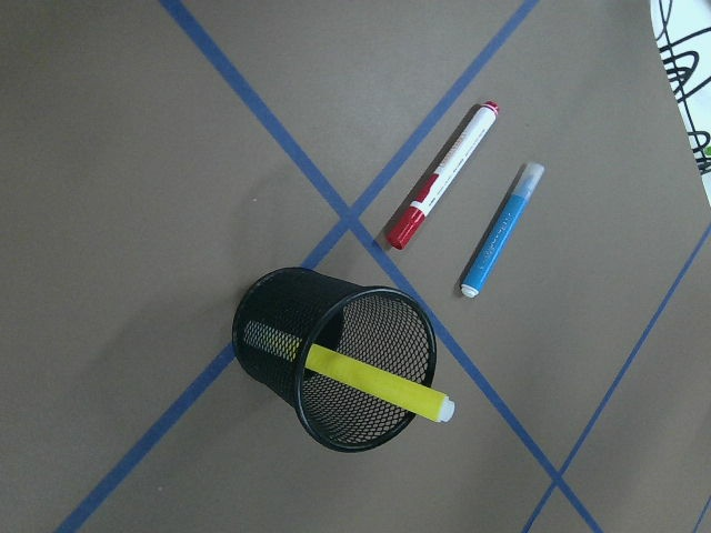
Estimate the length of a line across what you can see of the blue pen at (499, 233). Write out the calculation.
Physical span ~ 13.6 cm
Endpoints: (466, 296), (538, 163)
Apparent span = sqrt((538 - 466)**2 + (296 - 163)**2) = 151 px
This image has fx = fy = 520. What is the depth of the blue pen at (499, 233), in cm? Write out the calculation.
Depth = focal length * physical span / apparent span = 520 * 13.6 / 151 = 46.8 cm
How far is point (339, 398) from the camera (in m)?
0.320
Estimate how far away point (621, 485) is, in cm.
62.9
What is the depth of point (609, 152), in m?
0.519
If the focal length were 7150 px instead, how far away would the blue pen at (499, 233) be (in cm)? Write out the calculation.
Depth = focal length * physical span / apparent span = 7150 * 13.6 / 151 = 644.0 cm
